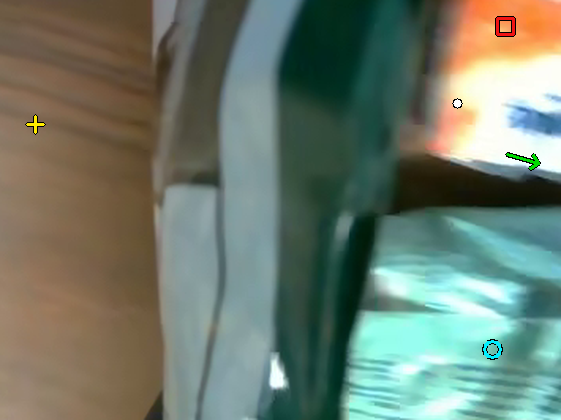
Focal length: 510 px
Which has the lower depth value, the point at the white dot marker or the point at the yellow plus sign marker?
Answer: The point at the white dot marker.
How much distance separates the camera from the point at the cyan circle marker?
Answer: 13.8 centimeters.
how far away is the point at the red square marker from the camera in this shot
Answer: 12.2 centimeters.
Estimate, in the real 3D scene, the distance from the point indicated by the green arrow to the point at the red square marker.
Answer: 3.4 centimeters.
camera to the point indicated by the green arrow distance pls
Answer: 13.1 centimeters.
